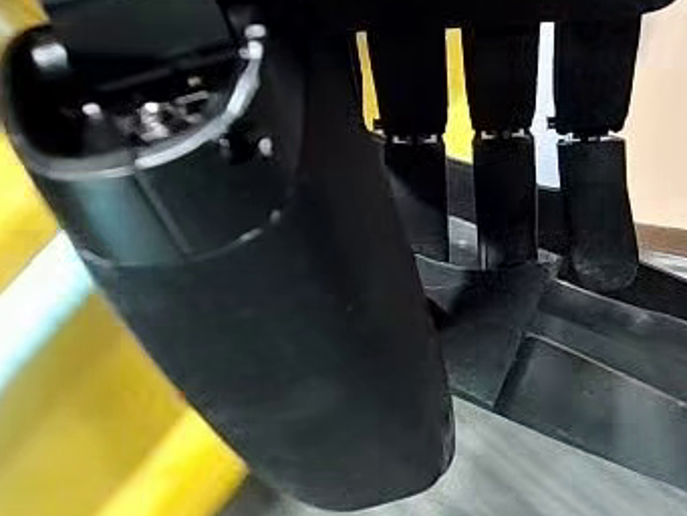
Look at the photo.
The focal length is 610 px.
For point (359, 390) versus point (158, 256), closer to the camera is point (158, 256).
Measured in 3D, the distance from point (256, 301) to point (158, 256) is 0.011 metres.
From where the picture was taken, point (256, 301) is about 0.070 metres away.
